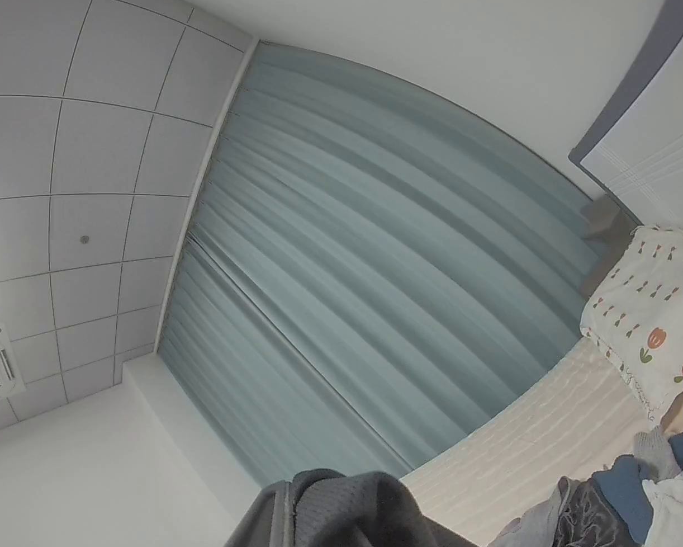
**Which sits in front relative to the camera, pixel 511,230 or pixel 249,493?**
Pixel 511,230

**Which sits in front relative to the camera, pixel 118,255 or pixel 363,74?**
Pixel 363,74

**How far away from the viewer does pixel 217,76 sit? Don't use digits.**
Six feet

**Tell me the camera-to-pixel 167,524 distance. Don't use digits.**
Six feet

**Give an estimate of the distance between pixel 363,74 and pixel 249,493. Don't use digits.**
Eleven feet

